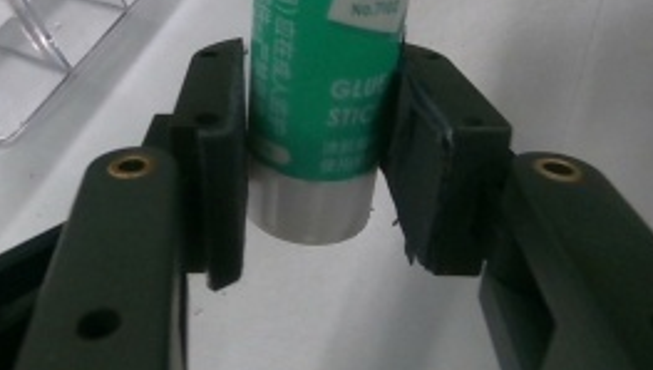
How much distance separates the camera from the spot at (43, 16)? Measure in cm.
Estimated at 19.6 cm.
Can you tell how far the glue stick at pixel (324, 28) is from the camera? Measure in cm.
The glue stick at pixel (324, 28) sits about 8.8 cm away.
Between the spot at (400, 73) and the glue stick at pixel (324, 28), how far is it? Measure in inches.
Around 0.8 in, point to point.
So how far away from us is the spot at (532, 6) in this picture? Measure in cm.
22.5 cm.
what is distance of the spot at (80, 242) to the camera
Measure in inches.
Close to 2.5 in.
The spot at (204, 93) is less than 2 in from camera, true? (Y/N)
N.
